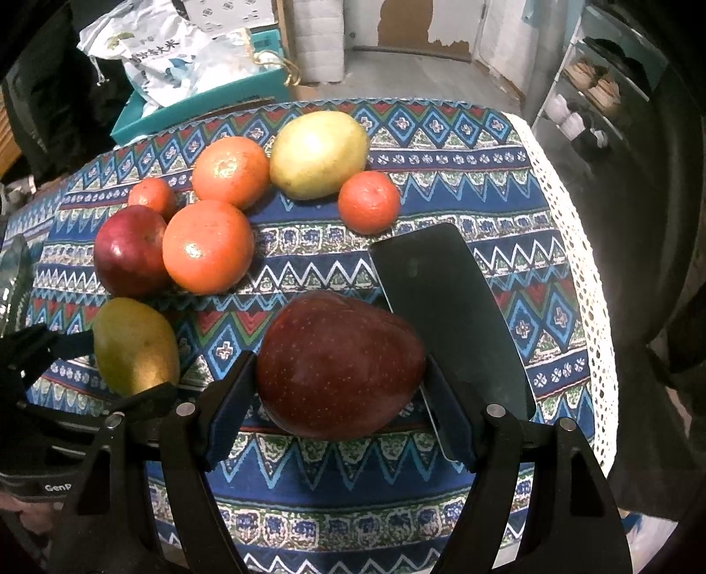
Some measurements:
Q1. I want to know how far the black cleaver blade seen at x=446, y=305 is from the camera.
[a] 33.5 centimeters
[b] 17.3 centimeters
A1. [b] 17.3 centimeters

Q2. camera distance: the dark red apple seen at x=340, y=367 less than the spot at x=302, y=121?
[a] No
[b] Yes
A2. [b] Yes

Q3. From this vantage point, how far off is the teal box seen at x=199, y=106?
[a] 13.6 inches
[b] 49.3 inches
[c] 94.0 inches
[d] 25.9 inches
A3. [a] 13.6 inches

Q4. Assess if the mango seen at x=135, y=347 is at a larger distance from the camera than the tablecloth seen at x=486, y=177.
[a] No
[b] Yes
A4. [a] No

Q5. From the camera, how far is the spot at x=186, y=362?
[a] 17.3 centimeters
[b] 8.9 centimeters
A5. [a] 17.3 centimeters

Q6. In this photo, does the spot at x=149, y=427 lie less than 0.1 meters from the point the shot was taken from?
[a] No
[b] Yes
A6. [b] Yes

